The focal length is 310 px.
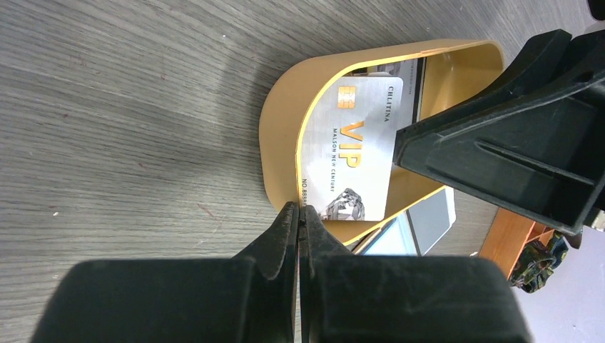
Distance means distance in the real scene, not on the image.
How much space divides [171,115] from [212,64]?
30 millimetres

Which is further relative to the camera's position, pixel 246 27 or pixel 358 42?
pixel 358 42

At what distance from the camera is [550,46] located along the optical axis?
0.17 metres

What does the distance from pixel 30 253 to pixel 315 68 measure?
0.472ft

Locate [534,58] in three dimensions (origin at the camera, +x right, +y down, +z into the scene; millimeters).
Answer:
(128, -64, 169)

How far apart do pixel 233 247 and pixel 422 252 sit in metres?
0.23

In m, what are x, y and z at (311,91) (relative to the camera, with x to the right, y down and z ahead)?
(0.004, -0.034, 0.129)

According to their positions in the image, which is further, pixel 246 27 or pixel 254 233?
pixel 254 233

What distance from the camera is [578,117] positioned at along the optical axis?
13.6 centimetres

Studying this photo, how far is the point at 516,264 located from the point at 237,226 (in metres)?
0.47

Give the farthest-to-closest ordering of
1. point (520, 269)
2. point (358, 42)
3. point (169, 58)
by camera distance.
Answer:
point (520, 269) > point (358, 42) > point (169, 58)

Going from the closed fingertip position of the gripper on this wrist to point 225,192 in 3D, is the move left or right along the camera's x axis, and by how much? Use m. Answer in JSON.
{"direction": "left", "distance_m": 0.039}

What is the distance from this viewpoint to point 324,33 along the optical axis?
171mm

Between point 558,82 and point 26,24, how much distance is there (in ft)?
0.68

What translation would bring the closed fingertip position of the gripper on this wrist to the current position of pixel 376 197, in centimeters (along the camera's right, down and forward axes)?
(4.3, -0.5, 2.2)

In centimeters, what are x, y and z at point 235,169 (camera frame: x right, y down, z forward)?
(-3.6, -0.2, 16.8)

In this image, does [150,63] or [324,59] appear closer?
[150,63]

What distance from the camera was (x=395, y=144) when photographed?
16.0cm

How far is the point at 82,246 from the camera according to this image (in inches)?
5.30

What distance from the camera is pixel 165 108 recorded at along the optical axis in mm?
135

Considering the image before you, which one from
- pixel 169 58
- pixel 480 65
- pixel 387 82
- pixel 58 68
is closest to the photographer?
pixel 58 68

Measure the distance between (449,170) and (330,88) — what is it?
0.07 m

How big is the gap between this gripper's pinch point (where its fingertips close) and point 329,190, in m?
0.03

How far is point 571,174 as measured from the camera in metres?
0.13

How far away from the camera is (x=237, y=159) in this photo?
167mm

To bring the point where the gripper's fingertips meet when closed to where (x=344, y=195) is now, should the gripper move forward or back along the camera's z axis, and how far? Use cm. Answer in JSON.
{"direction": "forward", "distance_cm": 1.9}

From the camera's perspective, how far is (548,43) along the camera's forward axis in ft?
0.55
